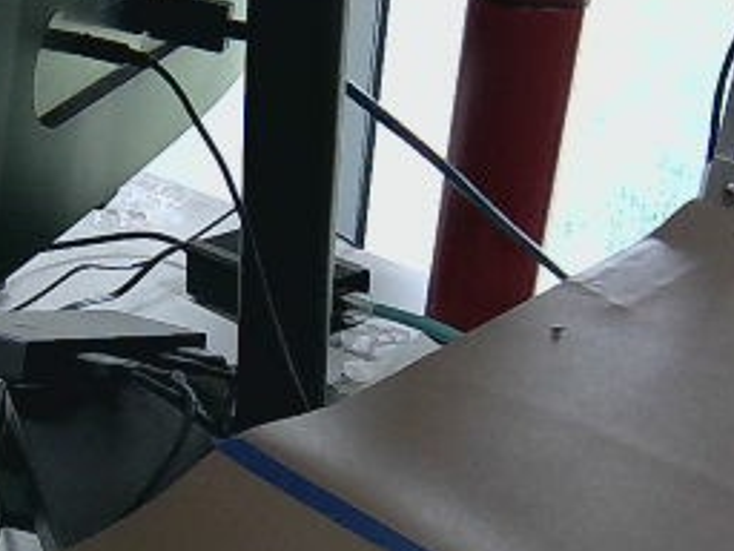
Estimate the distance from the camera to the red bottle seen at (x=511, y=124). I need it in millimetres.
Approximately 710 mm.
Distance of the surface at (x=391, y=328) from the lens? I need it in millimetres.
Approximately 724 mm.
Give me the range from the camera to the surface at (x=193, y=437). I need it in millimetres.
About 563 mm.
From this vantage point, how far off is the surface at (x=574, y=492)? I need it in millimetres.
444 mm or so.
